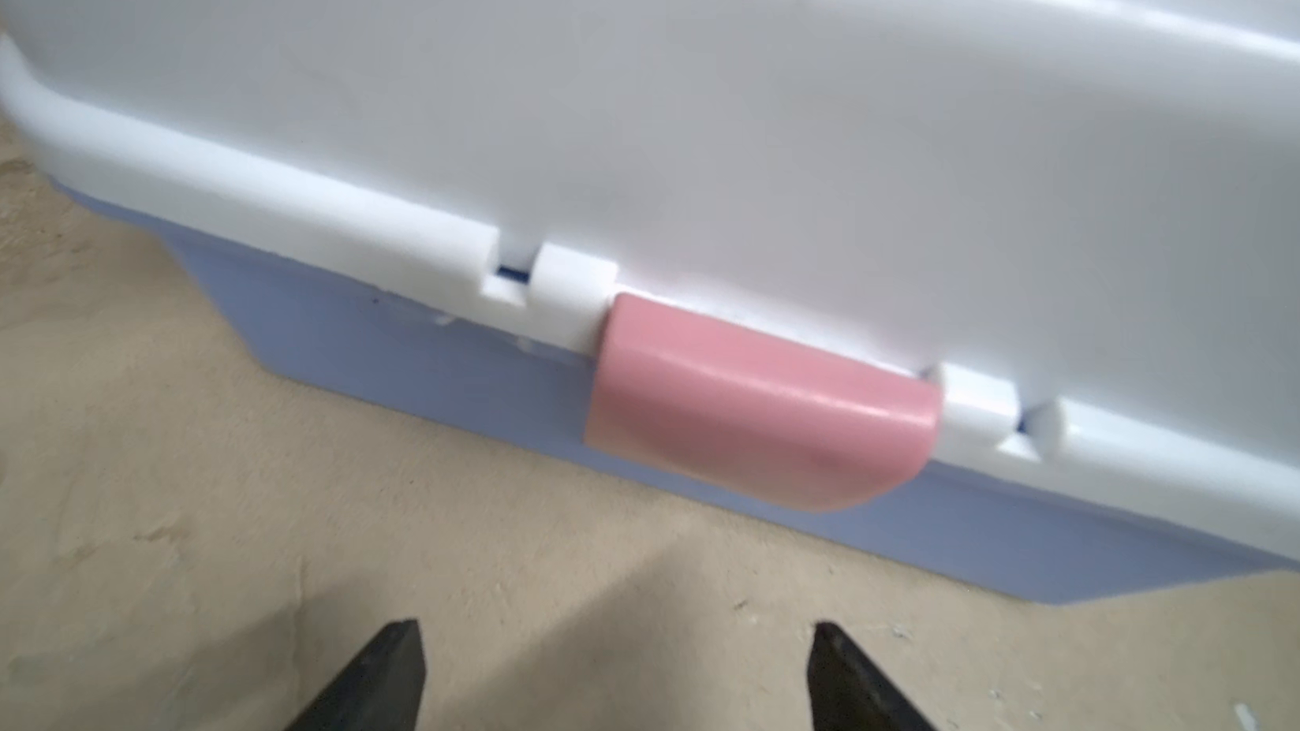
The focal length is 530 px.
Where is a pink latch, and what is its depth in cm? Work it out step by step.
Pixel: (760, 419)
Endpoints: (596, 368), (926, 464)
Apparent span = √((926 − 596)² + (464 − 368)²) = 344 px
Actual span ≈ 5.1 cm
Distance from the camera = focal length × actual span / apparent span = 530 × 5.1 / 344 = 7.9 cm
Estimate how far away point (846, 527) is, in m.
0.14
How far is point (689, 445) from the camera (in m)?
0.09
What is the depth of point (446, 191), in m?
0.08
